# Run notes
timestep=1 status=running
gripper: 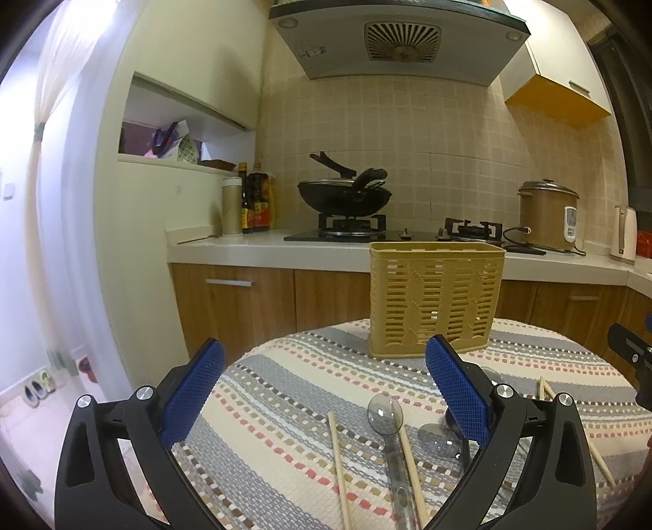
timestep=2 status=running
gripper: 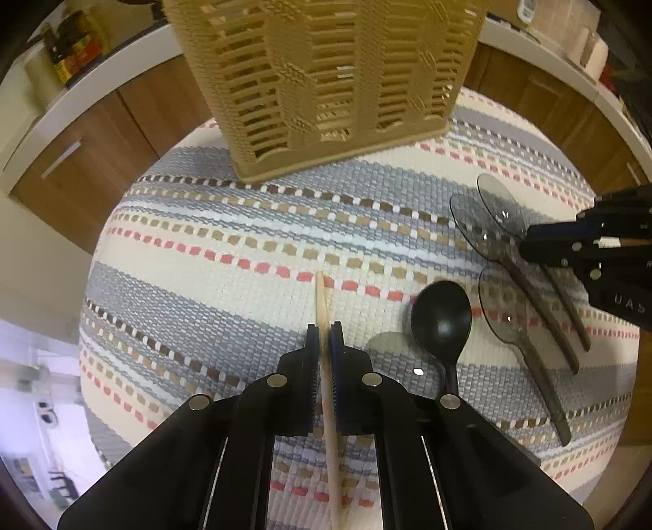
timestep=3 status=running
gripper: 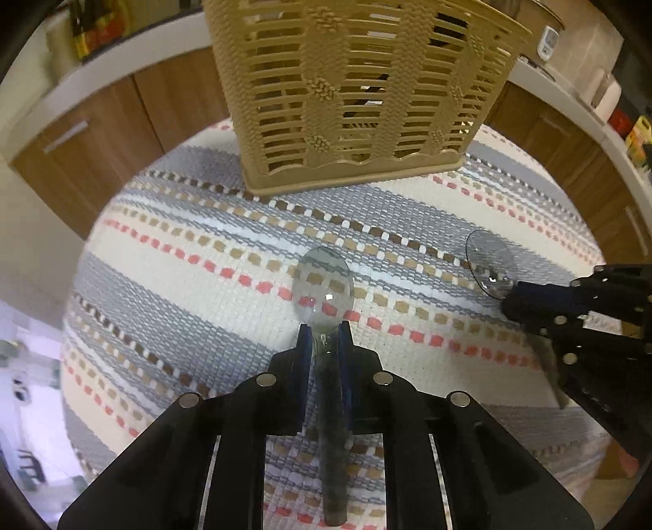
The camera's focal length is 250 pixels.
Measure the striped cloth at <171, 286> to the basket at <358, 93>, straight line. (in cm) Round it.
16
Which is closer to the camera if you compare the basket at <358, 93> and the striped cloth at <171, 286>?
basket
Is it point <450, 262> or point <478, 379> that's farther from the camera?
point <450, 262>
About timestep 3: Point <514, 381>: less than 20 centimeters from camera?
Yep.
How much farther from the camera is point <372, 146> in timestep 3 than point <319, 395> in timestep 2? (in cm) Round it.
2
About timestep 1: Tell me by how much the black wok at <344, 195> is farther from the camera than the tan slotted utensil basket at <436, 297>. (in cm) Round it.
40
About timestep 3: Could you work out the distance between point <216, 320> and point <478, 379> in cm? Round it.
16
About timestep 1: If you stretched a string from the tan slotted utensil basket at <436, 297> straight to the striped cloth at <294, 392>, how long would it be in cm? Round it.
20
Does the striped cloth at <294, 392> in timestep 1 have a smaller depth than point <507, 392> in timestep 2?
Nope.
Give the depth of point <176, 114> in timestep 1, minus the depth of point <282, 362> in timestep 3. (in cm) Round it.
60
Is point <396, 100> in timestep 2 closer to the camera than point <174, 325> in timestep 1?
Yep.
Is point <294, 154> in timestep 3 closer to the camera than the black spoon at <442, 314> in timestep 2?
Nope.
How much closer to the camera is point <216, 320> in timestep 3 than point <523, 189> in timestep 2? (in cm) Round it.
3
